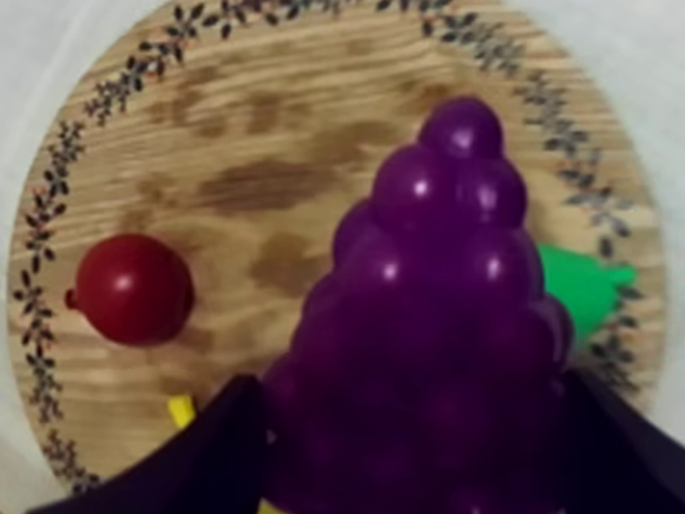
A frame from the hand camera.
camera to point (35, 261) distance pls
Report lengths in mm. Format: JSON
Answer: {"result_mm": 317}
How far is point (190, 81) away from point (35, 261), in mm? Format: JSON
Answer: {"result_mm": 127}
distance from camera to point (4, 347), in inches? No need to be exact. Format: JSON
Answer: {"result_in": 13}
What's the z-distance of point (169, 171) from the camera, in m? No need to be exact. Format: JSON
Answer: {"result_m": 0.31}
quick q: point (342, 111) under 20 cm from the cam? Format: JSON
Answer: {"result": false}
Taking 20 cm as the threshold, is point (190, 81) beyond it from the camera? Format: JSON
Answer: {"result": true}
